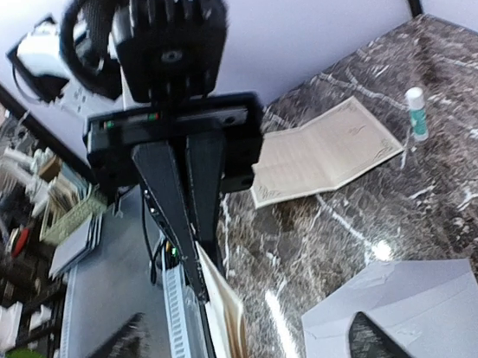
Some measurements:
After a quarter turn clockwise of the image, which of the envelope seen at (426,303) or the small glue stick seen at (415,94) lies closer to the left edge?

the envelope

If you push the small glue stick seen at (415,94) sideways from its right side, as seen from the camera, does it move away from the gripper or toward the gripper?

toward the gripper

